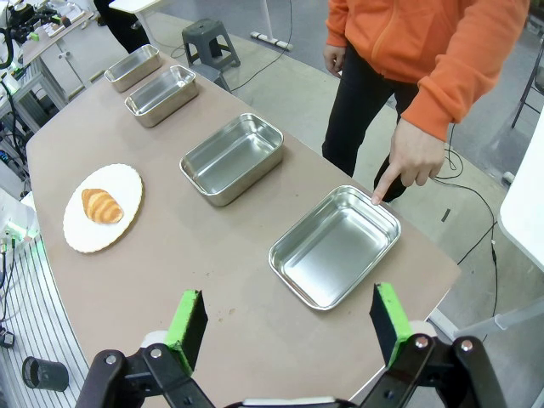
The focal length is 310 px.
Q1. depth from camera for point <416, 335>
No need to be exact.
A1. 9cm

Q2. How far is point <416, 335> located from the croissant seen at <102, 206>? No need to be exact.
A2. 62cm

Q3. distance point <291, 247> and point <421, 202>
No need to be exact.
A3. 118cm

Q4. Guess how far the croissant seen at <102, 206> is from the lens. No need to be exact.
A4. 57cm

